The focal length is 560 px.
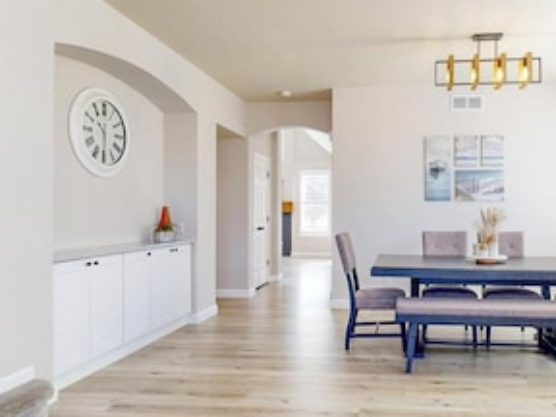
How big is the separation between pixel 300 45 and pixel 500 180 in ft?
9.69

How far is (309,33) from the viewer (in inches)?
182

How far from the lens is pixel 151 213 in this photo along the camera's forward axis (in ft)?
18.7

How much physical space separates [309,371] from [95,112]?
2753 millimetres

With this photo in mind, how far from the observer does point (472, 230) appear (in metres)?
6.36

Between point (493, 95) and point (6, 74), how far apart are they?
5.12 metres

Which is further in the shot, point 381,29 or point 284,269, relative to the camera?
point 284,269

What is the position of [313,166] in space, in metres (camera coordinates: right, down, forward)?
(0.92, -1.03, 14.14)

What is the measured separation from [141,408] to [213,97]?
394 cm

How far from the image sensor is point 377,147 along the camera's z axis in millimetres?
6567

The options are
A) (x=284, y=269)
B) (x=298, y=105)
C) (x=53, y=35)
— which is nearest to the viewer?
(x=53, y=35)

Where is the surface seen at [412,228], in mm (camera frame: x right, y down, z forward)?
(1579, 243, 6526)

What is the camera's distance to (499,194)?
635 cm

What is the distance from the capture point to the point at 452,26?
4.35 meters

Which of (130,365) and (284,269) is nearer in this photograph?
(130,365)

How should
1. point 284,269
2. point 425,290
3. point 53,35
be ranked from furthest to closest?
point 284,269
point 425,290
point 53,35

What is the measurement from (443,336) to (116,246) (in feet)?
9.94

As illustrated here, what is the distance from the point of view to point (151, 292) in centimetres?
489

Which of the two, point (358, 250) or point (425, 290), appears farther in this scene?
point (358, 250)

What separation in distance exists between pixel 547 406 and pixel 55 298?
3.03 meters

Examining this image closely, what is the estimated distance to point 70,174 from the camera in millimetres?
4472

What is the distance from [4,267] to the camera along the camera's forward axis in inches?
119

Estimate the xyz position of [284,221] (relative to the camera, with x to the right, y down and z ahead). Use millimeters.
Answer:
(187, 327, 14045)
